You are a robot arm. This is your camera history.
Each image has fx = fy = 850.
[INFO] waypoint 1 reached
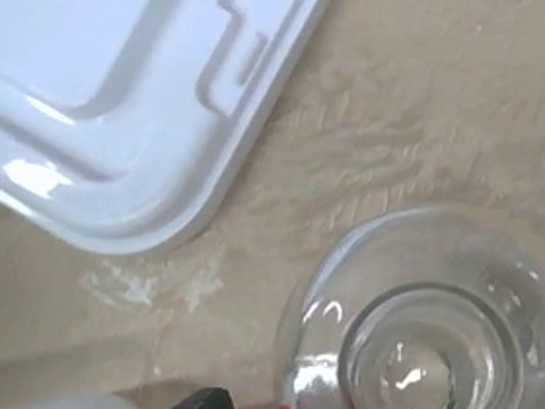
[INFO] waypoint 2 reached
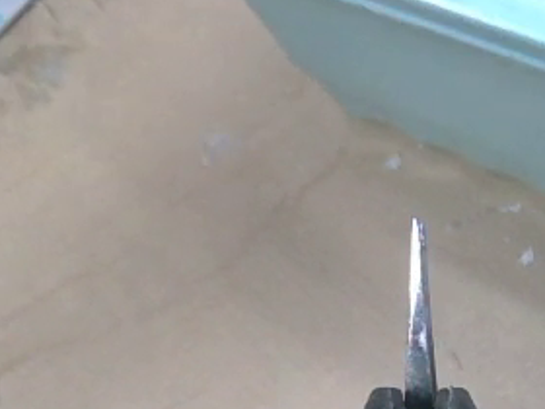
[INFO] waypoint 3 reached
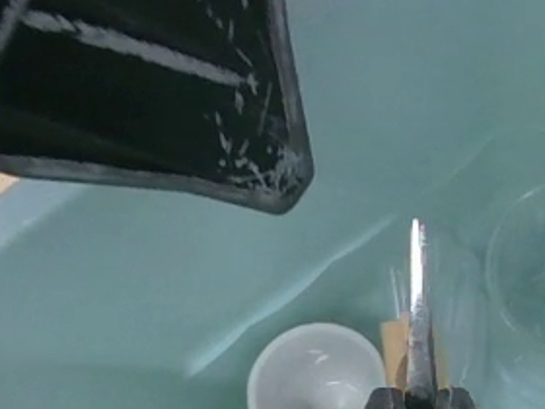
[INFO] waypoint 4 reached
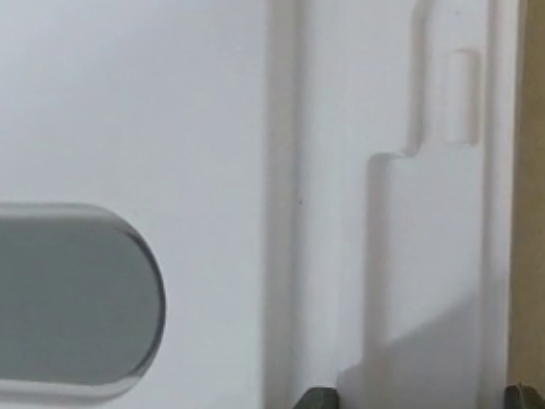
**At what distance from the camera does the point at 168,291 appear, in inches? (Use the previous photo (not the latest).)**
9.5

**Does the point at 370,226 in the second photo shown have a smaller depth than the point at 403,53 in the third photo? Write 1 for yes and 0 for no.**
0

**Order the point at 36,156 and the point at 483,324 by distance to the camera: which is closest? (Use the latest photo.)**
point at 483,324

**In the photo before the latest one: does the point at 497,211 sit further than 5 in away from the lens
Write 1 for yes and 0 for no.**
1

